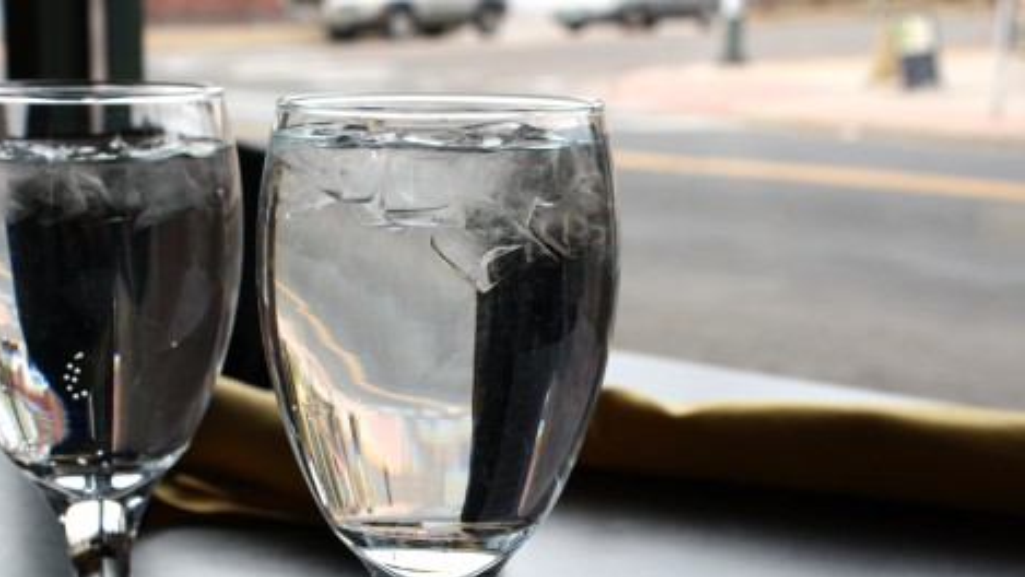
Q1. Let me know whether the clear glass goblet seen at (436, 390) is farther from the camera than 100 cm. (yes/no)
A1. No.

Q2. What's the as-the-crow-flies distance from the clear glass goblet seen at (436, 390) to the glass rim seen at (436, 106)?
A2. approx 6.4 cm

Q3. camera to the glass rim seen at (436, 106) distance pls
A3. It's roughly 60.9 cm from the lens.

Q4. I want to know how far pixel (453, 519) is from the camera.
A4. Pixel (453, 519) sits about 61.9 cm away.

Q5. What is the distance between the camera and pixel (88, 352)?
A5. 68.9 cm or so.

